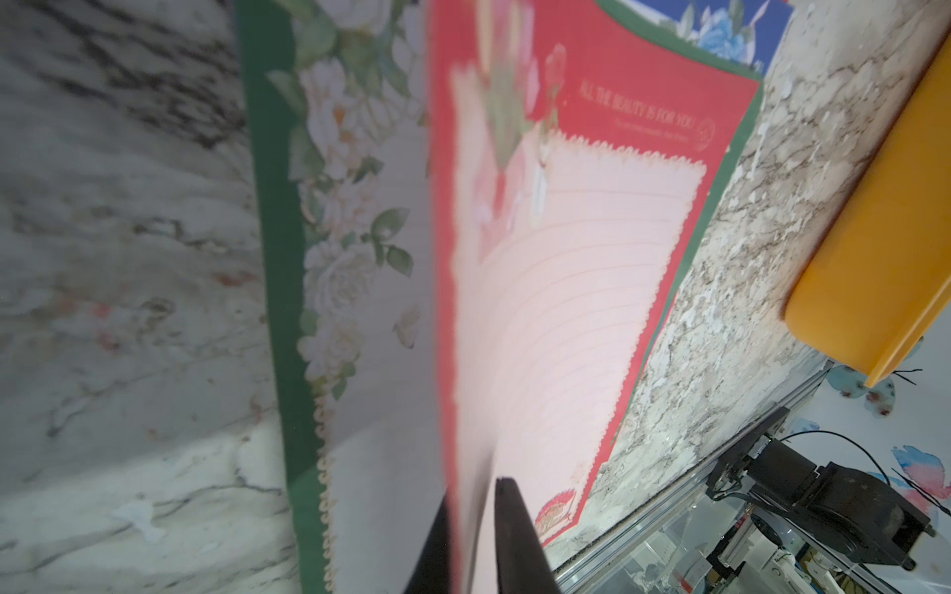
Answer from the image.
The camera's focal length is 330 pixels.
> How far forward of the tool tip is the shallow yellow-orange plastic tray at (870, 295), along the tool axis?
15.7 centimeters.
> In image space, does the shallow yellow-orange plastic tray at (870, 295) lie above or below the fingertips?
Above.
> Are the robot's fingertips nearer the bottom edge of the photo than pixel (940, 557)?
No.
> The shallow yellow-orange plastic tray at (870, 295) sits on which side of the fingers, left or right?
Right.
